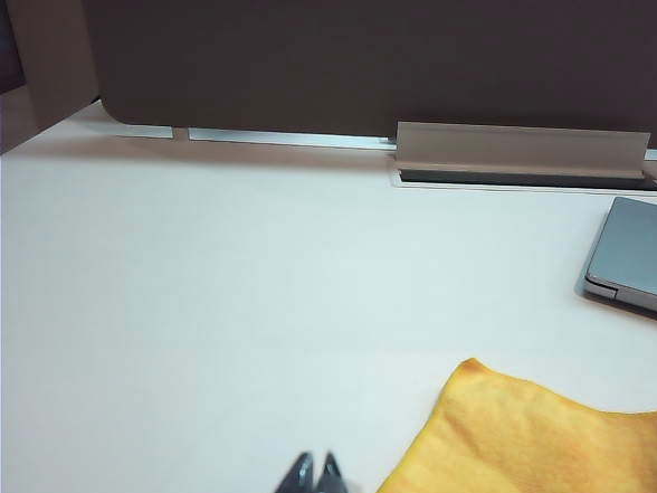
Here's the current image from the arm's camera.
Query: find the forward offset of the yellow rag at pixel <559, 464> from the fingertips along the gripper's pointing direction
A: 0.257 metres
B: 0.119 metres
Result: B
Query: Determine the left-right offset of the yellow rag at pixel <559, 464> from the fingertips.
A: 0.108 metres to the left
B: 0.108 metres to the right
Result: B
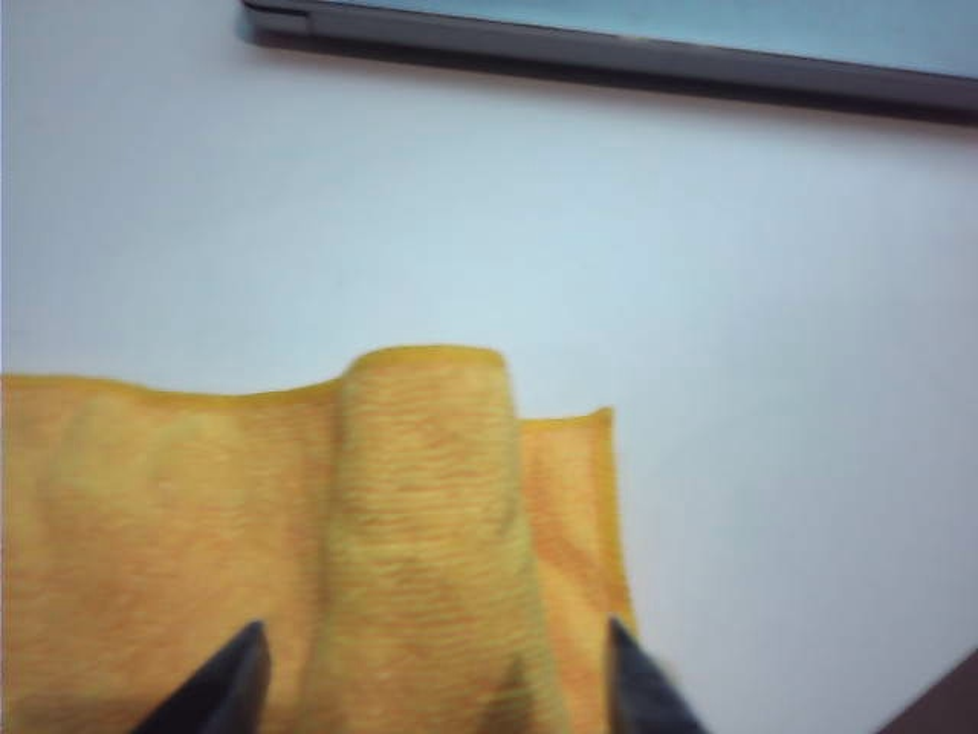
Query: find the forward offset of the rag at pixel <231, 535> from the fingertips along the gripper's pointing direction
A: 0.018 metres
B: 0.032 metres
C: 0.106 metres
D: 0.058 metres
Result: D
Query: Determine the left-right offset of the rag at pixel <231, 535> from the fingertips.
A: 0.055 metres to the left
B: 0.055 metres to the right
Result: A
